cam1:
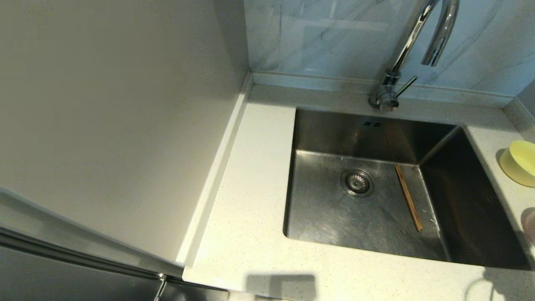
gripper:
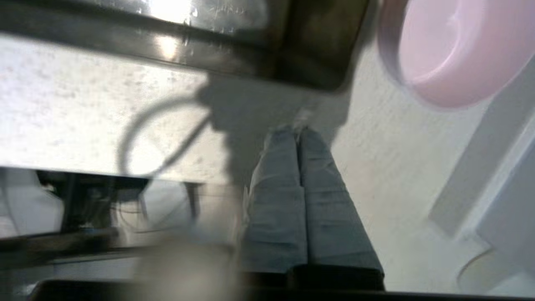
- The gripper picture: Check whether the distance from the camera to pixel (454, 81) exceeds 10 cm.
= yes
